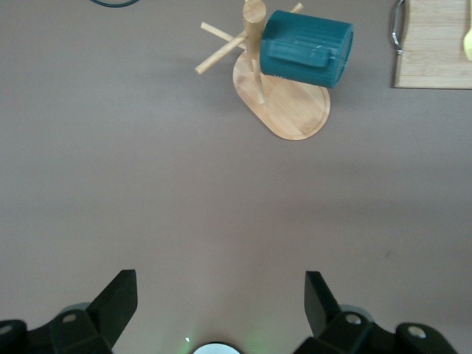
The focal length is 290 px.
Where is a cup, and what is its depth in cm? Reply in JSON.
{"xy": [306, 48], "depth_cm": 32.5}
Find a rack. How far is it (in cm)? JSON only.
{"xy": [290, 110], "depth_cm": 58.1}
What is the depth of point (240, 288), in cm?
67.2
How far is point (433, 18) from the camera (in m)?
0.532
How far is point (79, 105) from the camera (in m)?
0.612
